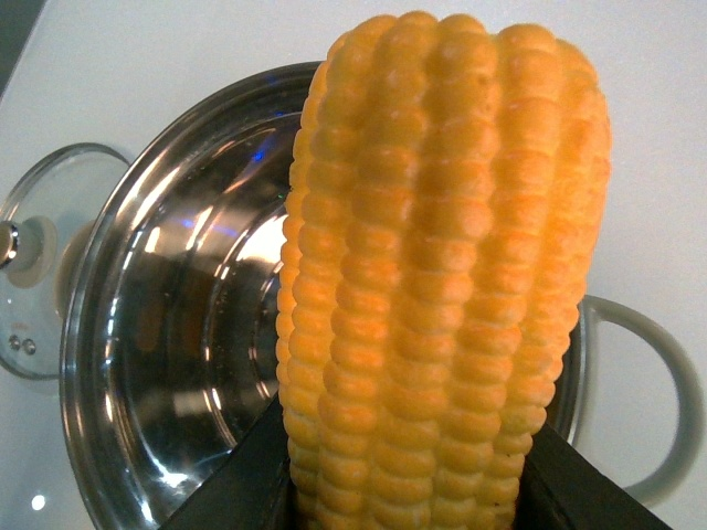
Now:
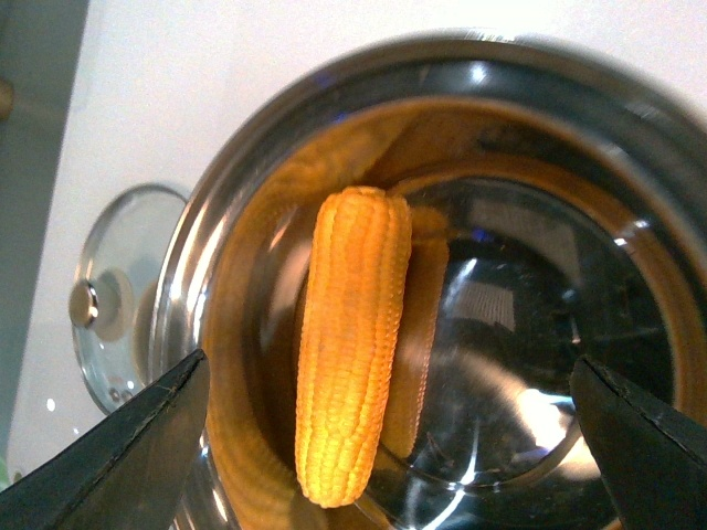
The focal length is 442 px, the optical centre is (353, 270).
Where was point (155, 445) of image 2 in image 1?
on the gripper
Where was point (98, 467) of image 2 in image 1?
on the gripper
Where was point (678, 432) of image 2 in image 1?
on the gripper
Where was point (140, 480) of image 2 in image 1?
on the gripper
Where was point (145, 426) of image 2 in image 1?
on the gripper
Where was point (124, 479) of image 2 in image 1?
on the gripper
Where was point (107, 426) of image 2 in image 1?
on the gripper
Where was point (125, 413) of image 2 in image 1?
on the gripper
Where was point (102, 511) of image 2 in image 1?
on the gripper
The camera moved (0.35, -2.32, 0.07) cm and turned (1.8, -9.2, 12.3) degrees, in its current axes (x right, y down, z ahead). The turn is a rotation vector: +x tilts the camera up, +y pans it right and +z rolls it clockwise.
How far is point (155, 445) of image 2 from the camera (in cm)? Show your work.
Same point in image 1: it moves with the camera, so can't triangulate
Depth by eye ≈ 7.8 cm
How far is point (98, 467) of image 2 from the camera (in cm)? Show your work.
Same point in image 1: it moves with the camera, so can't triangulate
Depth by eye ≈ 6.6 cm
